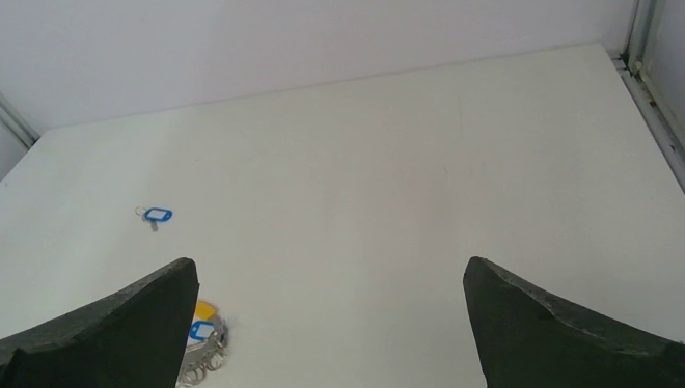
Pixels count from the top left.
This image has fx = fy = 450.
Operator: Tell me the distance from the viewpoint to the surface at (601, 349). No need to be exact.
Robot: Around 75 millimetres.
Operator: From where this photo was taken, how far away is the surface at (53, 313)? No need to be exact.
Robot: Depth: 570 millimetres.
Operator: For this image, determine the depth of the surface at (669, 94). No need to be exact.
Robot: The camera is 604 millimetres from the surface at (669, 94).
